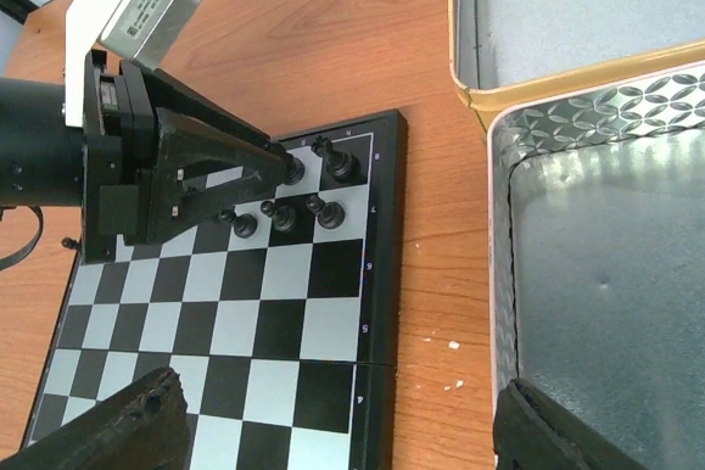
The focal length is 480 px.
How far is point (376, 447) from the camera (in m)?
0.212
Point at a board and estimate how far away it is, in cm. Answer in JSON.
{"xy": [274, 324], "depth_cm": 26.1}
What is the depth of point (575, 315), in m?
0.200
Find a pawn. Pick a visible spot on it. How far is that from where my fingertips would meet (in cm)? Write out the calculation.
Where the fingertips would meet: pixel (345, 393), depth: about 9.6 cm
Pawn: pixel (329, 212), depth: about 25.9 cm
Forward = object depth - fingertip depth = 25.9 - 9.6 = 16.3 cm
Right of the fingertips: about -0.6 cm
Down from the fingertips: about -4.3 cm
Distance = sqrt(forward^2 + right^2 + down^2) = sqrt(16.3^2 + (-0.6)^2 + (-4.3)^2) = 16.9 cm
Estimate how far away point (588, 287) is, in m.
0.201
